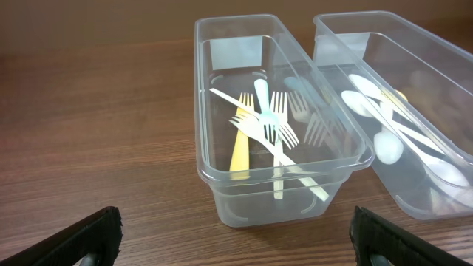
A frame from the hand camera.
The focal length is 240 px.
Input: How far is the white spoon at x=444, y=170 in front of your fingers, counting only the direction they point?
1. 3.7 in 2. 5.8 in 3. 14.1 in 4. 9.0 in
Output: 1
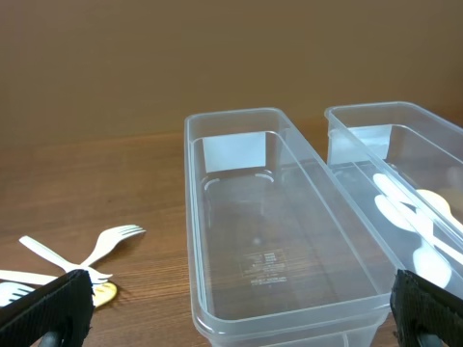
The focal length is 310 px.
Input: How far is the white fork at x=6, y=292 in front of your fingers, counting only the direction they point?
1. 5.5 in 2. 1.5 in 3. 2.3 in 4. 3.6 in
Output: 1
